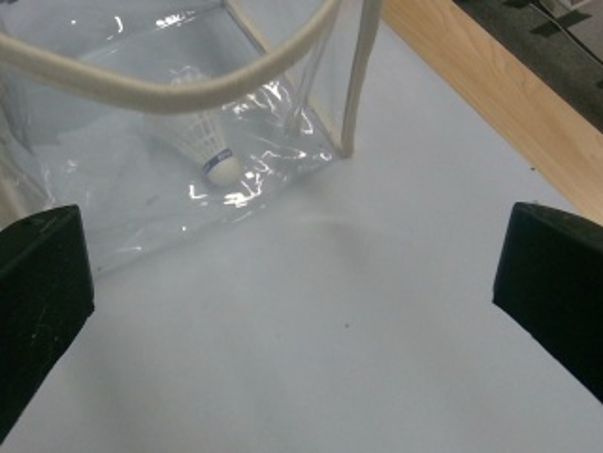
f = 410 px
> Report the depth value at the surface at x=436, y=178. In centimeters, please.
The surface at x=436, y=178 appears at a camera distance of 33.8 cm.
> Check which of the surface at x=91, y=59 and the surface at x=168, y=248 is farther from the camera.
Ranking the surface at x=91, y=59 and the surface at x=168, y=248 by depth, the farther comes out as the surface at x=91, y=59.
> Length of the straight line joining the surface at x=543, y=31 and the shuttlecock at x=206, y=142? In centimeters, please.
The segment joining the surface at x=543, y=31 and the shuttlecock at x=206, y=142 has a length of 154.8 cm.
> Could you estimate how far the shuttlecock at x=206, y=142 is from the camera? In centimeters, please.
From the viewpoint of this photo, the shuttlecock at x=206, y=142 is 33.1 cm away.
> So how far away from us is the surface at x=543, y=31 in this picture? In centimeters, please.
The camera sees the surface at x=543, y=31 at a depth of 145.3 cm.
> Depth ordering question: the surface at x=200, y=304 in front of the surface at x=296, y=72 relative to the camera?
yes
